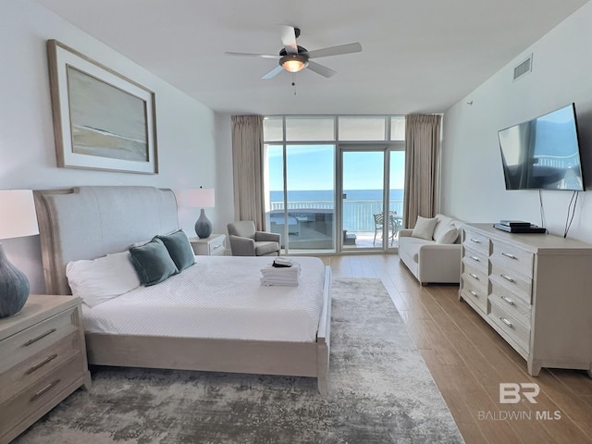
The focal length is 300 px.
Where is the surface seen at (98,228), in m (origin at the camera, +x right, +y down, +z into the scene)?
(-1.72, 0.06, 2.64)

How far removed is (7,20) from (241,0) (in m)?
1.60

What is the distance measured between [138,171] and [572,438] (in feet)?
13.6

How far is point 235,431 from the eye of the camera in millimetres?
1777

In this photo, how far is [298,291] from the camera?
245cm

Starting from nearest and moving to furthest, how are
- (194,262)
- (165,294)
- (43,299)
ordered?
(43,299), (165,294), (194,262)

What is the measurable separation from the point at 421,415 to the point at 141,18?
3.62 m

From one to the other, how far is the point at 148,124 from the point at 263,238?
105 inches

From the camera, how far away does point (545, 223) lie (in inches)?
118

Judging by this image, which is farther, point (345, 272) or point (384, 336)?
point (345, 272)

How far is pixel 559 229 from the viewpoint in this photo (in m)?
2.79

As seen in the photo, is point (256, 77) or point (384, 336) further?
point (256, 77)

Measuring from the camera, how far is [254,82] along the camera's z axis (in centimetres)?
411

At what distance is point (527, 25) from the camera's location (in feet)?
9.04

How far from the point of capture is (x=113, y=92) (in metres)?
3.03

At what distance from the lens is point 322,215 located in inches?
250

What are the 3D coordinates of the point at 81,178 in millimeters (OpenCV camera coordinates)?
(-1903, -391, 2701)

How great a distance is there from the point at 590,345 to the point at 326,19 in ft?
10.7

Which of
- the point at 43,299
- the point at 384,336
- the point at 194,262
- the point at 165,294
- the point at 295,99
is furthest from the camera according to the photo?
the point at 295,99

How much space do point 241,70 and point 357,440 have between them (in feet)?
12.4

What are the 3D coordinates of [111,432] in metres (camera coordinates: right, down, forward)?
(-1.08, 1.24, 1.79)

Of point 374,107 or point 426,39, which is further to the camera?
point 374,107

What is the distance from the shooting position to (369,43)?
9.96 ft
